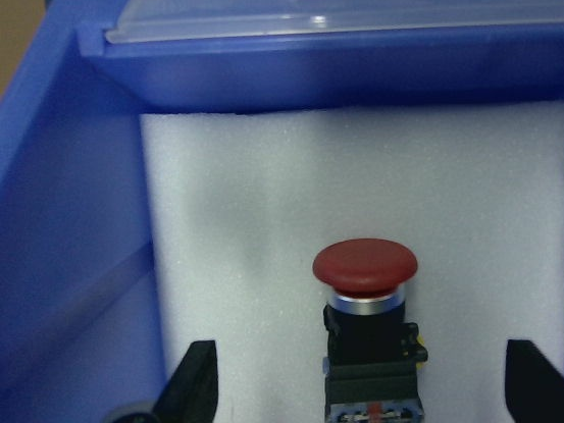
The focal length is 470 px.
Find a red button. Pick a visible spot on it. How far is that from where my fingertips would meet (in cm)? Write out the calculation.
Where the fingertips would meet: pixel (365, 349), depth ≈ 16.0 cm
Red button: pixel (365, 267), depth ≈ 16.4 cm
Forward = object depth − fingertip depth = 16.4 − 16.0 = 0.4 cm
Right of the fingertips ≈ 0.0 cm
Down from the fingertips ≈ -2.7 cm
Distance = √(forward² + right² + down²) = √(0.4² + 0.0² + (-2.7)²) = 2.7 cm
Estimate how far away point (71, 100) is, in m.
0.144
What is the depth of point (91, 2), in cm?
15.5
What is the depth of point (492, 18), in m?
0.146
